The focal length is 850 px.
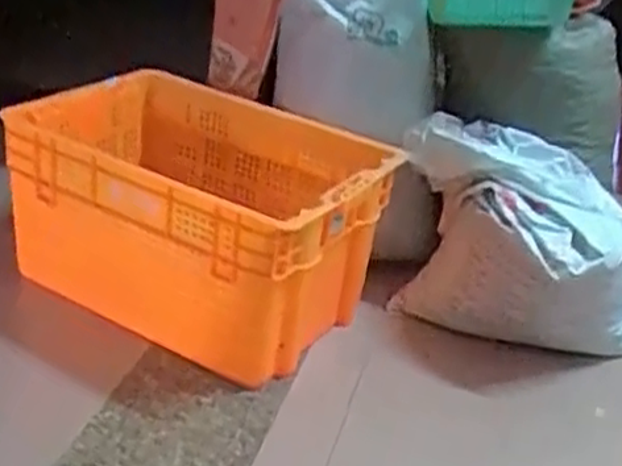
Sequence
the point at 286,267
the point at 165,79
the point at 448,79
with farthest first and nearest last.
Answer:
the point at 448,79, the point at 165,79, the point at 286,267

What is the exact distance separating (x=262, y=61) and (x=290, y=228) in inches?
28.59

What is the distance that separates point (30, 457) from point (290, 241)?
0.91 m

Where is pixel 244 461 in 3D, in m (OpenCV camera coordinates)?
(-0.099, 0.342, 1.273)

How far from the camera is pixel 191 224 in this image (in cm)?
128.3

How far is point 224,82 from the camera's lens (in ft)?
5.78

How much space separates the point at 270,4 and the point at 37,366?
0.88m

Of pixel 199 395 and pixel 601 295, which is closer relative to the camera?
pixel 199 395

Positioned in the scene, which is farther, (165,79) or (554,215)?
(165,79)

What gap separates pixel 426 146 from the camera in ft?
5.16

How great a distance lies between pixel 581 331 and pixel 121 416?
0.82 metres

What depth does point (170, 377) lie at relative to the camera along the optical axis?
1.39 metres

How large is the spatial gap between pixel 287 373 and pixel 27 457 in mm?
705

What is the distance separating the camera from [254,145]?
1.60 metres

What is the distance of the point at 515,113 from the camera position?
203.3 centimetres

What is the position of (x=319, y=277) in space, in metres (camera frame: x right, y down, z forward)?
(0.014, 0.071, 1.376)

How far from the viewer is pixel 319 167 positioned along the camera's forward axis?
5.076 ft

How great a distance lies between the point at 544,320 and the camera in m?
1.55

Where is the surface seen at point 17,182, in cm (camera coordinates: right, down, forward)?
(-49.5, -8.6, 143.8)

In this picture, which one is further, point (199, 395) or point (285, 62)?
point (285, 62)

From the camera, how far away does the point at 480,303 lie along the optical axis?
1.71 m

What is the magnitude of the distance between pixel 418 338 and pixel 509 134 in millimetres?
439

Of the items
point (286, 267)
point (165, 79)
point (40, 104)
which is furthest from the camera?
point (165, 79)
